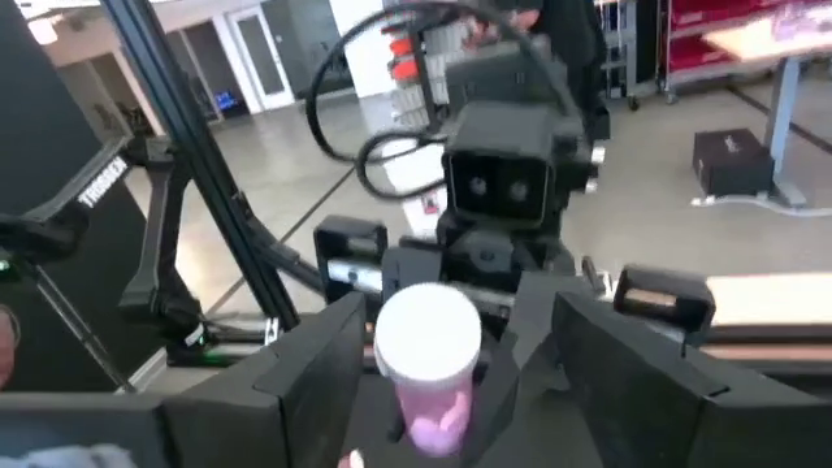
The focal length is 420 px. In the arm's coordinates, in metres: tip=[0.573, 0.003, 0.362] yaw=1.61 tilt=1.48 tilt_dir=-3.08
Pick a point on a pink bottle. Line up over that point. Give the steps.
Pink bottle: at (429, 326)
Going straight down, the gripper lands at: (458, 307)
Gap right in the picture ≈ -0.007 m
Gap up in the picture ≈ -0.006 m
Picture right, in the arm's axes = (cos(yaw), sin(yaw)) = (cos(1.61), sin(1.61)) = (-0.039, 0.999)
Picture up, in the arm's axes = (-sin(yaw), cos(yaw)) = (-0.999, -0.039)
Move = gap right * picture right + gap up * picture up = -0.007 * (-0.039, 0.999) + (-0.006) * (-0.999, -0.039) = (0.006, -0.007) m
New position = tip + move = (0.573, 0.003) + (0.006, -0.007) = (0.579, -0.004) m
Distance to move = sqrt(0.006^2 + (-0.007)^2) = 0.009 m
Already lined up (within 0.02 m)? 0.009 < 0.02, so yes
